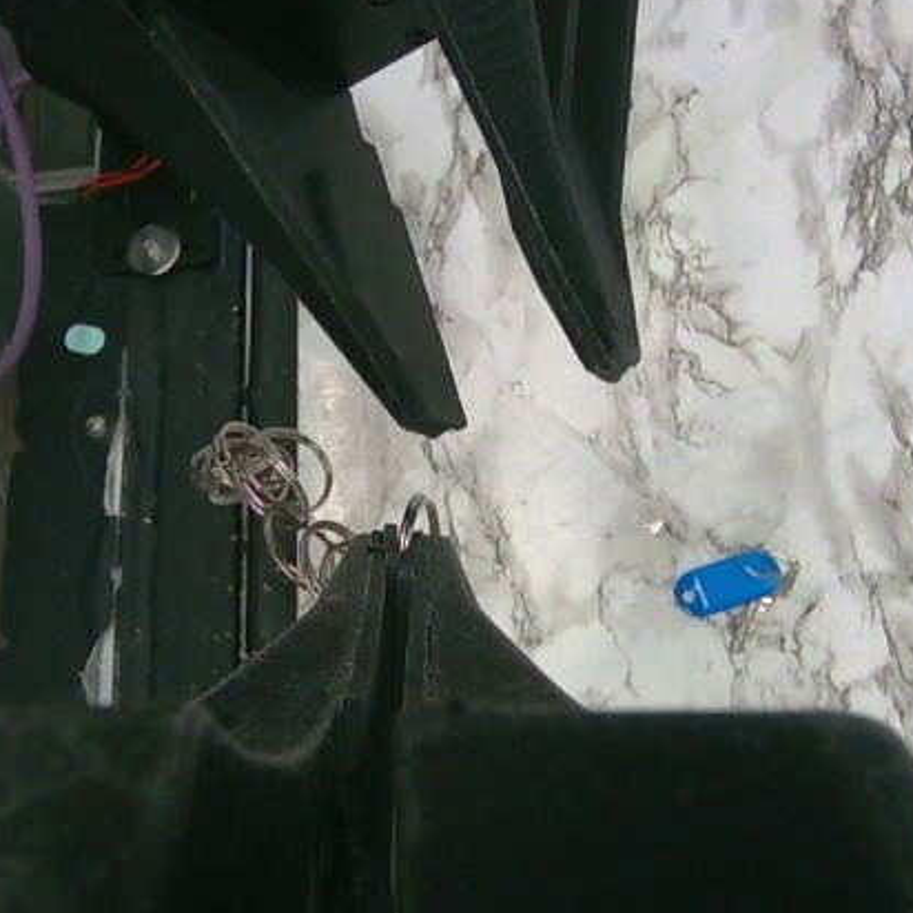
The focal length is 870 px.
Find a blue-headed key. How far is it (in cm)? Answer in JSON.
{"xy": [719, 588], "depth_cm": 40.1}
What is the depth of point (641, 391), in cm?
43.3
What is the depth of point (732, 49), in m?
0.47
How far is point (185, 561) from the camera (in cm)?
43.9
